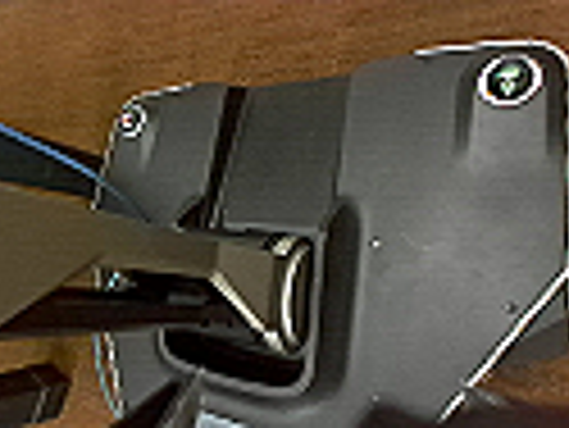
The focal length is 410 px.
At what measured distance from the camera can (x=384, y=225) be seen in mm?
454

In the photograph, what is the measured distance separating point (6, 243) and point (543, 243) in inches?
16.79

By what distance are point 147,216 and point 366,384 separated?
37.7 centimetres

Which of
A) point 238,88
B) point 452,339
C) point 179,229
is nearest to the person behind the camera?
point 452,339

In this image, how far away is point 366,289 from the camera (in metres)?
0.445

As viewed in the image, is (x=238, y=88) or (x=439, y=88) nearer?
(x=439, y=88)

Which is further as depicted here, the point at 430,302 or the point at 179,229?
the point at 179,229

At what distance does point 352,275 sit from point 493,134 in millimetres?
207

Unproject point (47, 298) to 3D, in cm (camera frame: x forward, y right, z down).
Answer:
(23.1, -13.6, 4.8)

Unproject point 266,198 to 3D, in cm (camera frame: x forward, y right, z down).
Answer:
(56.0, -2.5, -2.2)

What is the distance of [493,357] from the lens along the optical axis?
1.280 ft

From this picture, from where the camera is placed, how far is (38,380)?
3.036ft

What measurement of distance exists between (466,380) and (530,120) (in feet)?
0.861

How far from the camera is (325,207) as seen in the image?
0.517m

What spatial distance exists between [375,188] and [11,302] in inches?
14.42

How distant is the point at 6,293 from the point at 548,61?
503 mm

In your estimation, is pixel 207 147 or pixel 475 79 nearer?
pixel 475 79

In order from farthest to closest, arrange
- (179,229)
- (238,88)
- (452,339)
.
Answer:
(238,88), (179,229), (452,339)

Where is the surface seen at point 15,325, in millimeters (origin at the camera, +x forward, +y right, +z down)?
(202, -136, 57)

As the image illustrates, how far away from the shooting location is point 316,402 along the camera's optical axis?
0.432 metres

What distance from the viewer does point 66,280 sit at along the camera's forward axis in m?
0.222

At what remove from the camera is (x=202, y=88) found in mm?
628

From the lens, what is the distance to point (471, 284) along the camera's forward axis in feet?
1.349
